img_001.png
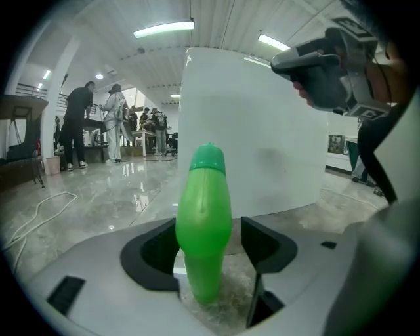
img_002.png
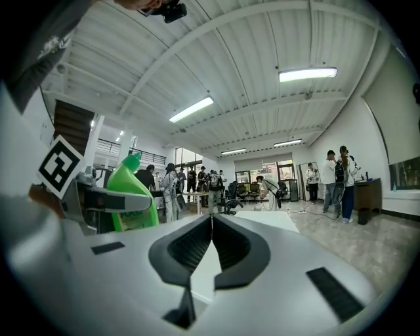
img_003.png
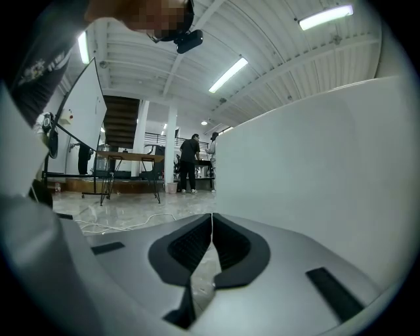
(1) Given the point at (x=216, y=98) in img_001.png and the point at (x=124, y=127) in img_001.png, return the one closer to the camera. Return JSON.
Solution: {"answer": "point at (x=216, y=98) in img_001.png"}
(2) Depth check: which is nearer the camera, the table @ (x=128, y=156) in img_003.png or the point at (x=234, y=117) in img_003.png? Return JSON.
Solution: {"answer": "table @ (x=128, y=156) in img_003.png"}
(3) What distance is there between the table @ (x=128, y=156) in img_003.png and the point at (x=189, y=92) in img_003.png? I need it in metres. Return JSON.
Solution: {"answer_m": 2.585}
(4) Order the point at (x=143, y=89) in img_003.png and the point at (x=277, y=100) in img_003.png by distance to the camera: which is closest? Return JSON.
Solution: {"answer": "point at (x=143, y=89) in img_003.png"}
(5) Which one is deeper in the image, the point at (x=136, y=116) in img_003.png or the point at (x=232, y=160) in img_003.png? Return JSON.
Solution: {"answer": "point at (x=136, y=116) in img_003.png"}
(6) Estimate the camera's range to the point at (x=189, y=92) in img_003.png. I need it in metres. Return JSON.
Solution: {"answer_m": 2.635}
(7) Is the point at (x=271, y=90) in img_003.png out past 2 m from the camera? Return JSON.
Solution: {"answer": true}
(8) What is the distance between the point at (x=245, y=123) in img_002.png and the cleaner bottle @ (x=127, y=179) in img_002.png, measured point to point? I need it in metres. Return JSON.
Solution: {"answer_m": 3.393}
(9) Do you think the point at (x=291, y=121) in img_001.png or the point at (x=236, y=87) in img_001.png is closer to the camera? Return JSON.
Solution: {"answer": "point at (x=236, y=87) in img_001.png"}
